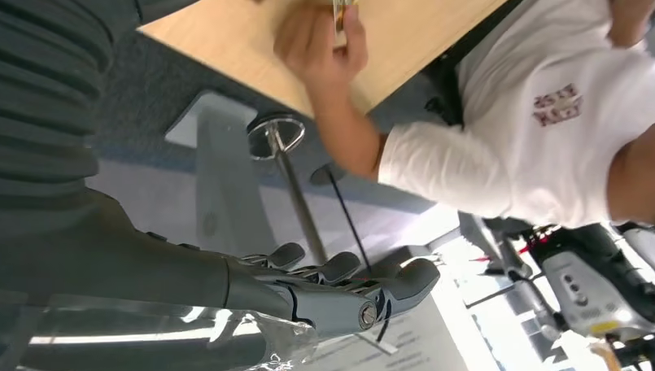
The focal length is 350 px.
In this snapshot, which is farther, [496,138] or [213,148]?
[213,148]

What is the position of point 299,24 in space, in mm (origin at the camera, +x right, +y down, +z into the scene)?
(-30, -172, 377)

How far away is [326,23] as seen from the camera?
1.192 feet

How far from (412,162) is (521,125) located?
0.18 metres

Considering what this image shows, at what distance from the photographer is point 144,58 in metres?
1.19

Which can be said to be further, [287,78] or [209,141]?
[209,141]

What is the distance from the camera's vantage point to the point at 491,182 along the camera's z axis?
538 millimetres

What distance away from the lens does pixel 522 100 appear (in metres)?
0.54

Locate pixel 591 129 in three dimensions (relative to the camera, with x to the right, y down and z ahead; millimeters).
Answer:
(391, -83, 512)

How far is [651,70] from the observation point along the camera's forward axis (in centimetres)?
55.1

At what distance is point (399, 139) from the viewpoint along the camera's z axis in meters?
0.54

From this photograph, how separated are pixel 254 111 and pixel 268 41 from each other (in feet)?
3.94

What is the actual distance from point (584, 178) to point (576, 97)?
0.409 ft

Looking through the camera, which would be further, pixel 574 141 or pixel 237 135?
pixel 237 135

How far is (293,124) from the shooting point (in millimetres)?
1742

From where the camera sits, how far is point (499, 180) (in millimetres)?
539

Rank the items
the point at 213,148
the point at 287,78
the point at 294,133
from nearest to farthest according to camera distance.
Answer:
the point at 287,78 < the point at 213,148 < the point at 294,133

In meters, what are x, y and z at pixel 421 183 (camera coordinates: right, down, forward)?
(0.150, -0.003, 0.555)

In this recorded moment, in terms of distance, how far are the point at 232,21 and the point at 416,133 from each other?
1.012ft

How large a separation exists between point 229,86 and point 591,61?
1214mm

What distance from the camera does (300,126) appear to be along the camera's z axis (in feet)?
5.84

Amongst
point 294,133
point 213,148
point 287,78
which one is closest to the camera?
point 287,78

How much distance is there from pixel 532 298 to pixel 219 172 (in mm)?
1501
